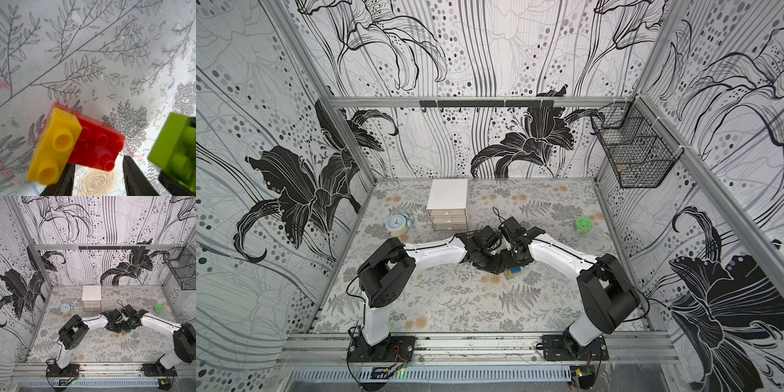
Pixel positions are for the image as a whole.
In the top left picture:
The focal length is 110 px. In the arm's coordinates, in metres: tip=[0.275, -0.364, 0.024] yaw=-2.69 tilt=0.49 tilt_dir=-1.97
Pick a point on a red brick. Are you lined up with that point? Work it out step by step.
Red brick: at (98, 145)
Going straight down, the gripper lands at: (97, 161)
Error right in the image ~ -0.002 m
Error up in the image ~ 0.020 m
Image right, in the arm's axes = (cos(yaw), sin(yaw)) = (cos(-2.69), sin(-2.69)) = (-0.900, -0.436)
Image up, in the arm's axes = (-sin(yaw), cos(yaw)) = (0.436, -0.900)
Move = error right * image right + error up * image up = -0.002 * (-0.900, -0.436) + 0.020 * (0.436, -0.900) = (0.011, -0.017) m
New position = tip + move = (0.275, -0.364) + (0.011, -0.017) = (0.286, -0.381) m
Distance to move = sqrt(0.011**2 + (-0.017)**2) = 0.02025 m
Lined up (within 0.02 m)? 0.02025 >= 0.02, so no
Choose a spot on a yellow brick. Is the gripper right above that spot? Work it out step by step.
Yellow brick: at (55, 149)
Going straight down, the gripper lands at: (97, 161)
Error right in the image ~ -0.032 m
Error up in the image ~ 0.033 m
Image right, in the arm's axes = (cos(yaw), sin(yaw)) = (cos(-2.69), sin(-2.69)) = (-0.900, -0.436)
Image up, in the arm's axes = (-sin(yaw), cos(yaw)) = (0.436, -0.900)
Move = error right * image right + error up * image up = -0.032 * (-0.900, -0.436) + 0.033 * (0.436, -0.900) = (0.043, -0.016) m
New position = tip + move = (0.275, -0.364) + (0.043, -0.016) = (0.318, -0.380) m
Distance to move = sqrt(0.043**2 + (-0.016)**2) = 0.046 m
Lined up (within 0.02 m)? 0.046 >= 0.02, so no
